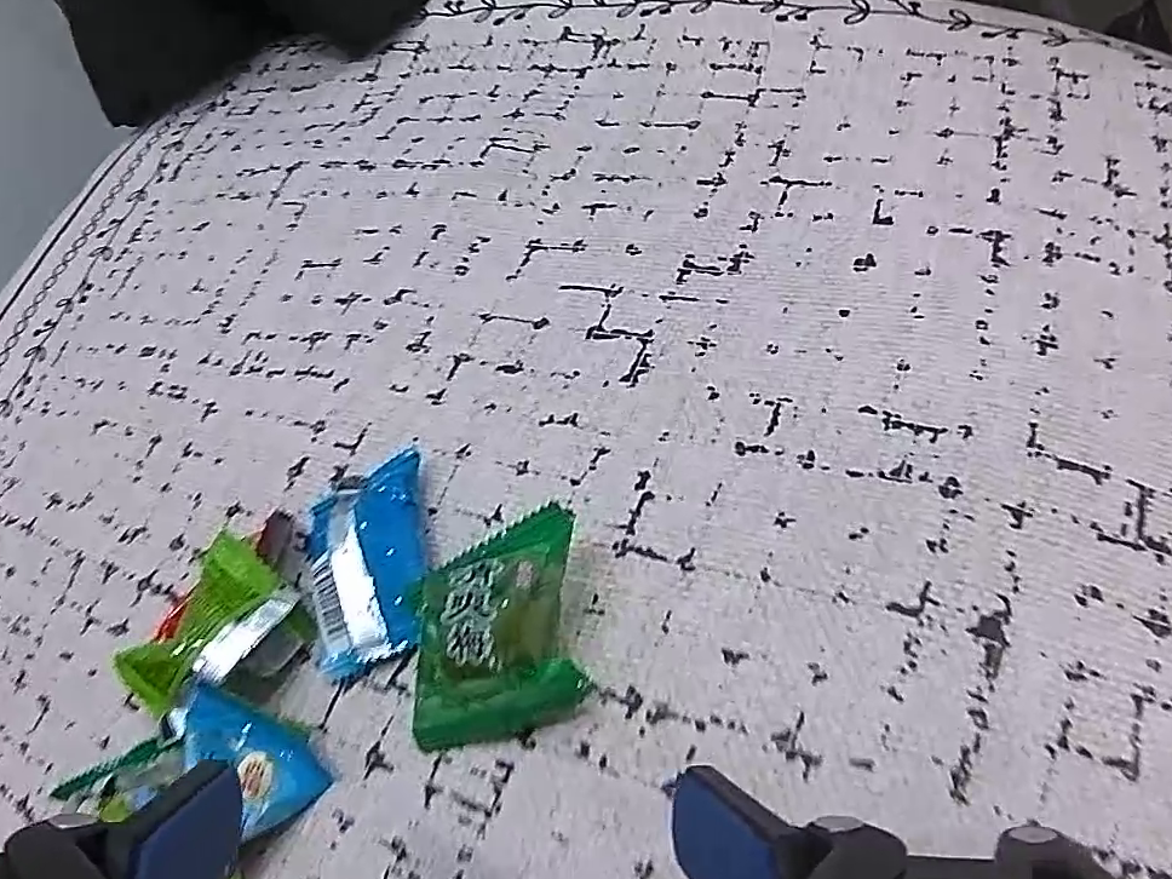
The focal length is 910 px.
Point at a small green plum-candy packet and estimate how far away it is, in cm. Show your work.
Location: (493, 677)
Edges: (484, 541), (504, 736)
Apparent size = sqrt((504 - 484)^2 + (736 - 541)^2) = 196 px
True size: about 5.0 cm
Depth = focal length * true size / apparent size = 910 * 5.0 / 196 = 23.2 cm
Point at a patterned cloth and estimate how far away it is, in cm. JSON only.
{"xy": [917, 349], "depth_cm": 24.0}
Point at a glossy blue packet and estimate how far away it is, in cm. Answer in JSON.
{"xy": [366, 567], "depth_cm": 26.9}
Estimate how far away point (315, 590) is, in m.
0.277
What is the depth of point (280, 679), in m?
0.280
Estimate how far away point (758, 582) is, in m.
0.227
